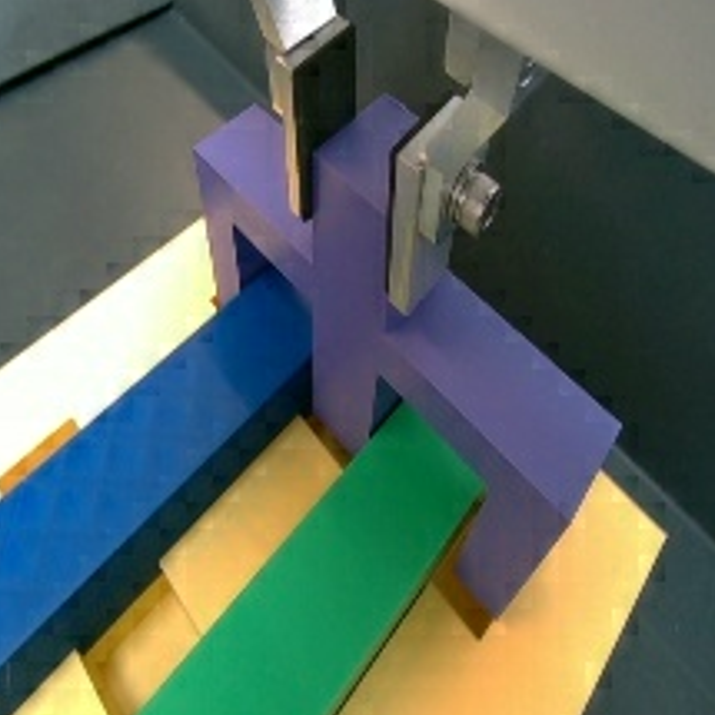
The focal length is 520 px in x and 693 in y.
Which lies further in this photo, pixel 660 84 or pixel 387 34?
pixel 387 34

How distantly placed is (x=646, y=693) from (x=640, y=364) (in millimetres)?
116

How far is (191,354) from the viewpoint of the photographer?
0.194 metres

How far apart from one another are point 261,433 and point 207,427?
0.92 inches

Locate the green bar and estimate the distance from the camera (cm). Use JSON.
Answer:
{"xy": [304, 610], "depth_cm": 15.9}

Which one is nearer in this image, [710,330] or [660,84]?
[660,84]

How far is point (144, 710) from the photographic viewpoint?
142mm

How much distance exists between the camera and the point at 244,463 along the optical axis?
7.89 inches

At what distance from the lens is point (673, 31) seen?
5.7cm

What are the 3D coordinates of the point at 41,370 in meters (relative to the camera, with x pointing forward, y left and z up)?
(0.214, 0.135, -0.004)

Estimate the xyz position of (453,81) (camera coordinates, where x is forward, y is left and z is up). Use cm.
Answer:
(28.8, -5.4, 11.5)

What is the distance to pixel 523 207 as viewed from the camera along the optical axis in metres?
0.288

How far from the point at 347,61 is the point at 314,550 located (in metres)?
0.110

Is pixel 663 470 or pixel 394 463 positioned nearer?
pixel 394 463

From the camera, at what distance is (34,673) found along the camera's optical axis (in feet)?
0.522

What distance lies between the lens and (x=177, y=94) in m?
0.385

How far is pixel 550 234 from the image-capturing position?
0.283 meters

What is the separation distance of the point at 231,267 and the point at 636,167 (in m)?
0.190
